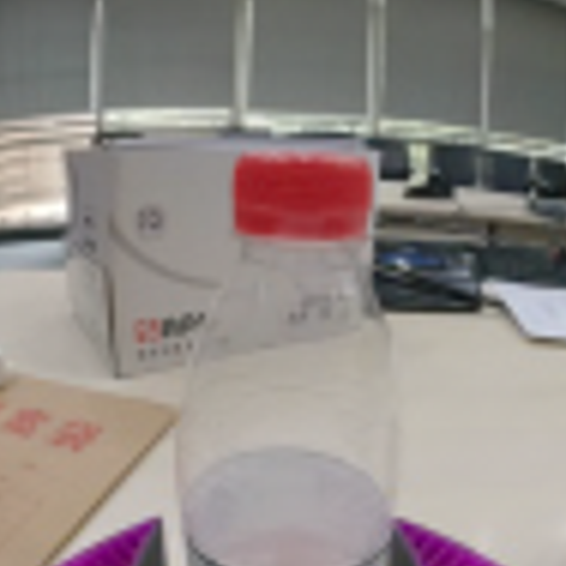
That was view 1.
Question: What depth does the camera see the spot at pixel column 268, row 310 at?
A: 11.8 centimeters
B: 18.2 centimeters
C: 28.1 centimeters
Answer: A

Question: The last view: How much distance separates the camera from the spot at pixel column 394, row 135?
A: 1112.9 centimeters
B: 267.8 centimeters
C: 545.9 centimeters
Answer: C

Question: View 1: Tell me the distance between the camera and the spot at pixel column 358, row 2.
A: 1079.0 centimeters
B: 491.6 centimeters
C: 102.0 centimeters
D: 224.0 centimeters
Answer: B

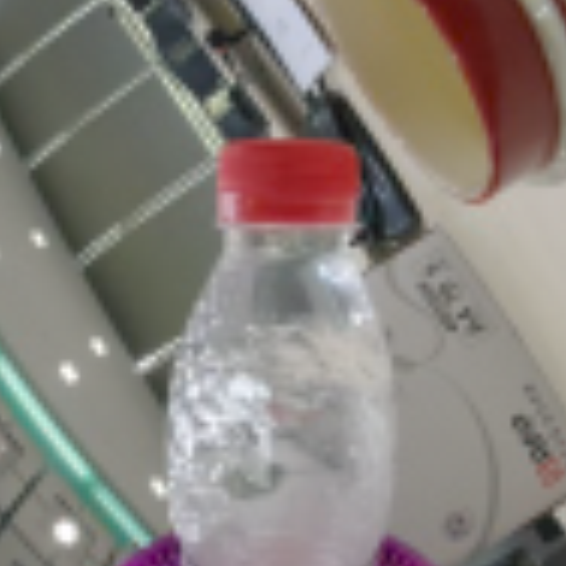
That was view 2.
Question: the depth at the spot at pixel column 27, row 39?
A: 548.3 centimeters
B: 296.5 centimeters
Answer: A

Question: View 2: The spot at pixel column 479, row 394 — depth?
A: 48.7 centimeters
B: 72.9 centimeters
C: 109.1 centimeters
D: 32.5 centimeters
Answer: A

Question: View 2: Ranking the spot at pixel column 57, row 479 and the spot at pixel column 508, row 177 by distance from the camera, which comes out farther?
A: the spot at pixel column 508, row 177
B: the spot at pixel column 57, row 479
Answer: B

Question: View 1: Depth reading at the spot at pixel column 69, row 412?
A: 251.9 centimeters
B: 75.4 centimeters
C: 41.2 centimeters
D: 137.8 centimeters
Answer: C

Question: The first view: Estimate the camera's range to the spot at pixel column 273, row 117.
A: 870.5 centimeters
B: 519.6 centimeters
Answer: B

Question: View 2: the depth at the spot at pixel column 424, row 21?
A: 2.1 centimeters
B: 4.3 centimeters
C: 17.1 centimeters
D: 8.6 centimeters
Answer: D

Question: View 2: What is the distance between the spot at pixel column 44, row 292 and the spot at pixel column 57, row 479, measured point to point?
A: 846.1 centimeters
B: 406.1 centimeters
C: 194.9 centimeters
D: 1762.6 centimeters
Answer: C

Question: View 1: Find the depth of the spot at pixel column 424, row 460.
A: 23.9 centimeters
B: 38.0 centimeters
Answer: B

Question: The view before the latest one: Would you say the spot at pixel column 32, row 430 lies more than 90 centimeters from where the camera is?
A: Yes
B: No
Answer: B

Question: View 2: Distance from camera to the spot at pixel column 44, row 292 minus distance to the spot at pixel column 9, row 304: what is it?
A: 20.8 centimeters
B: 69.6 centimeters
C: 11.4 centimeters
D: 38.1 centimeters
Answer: B

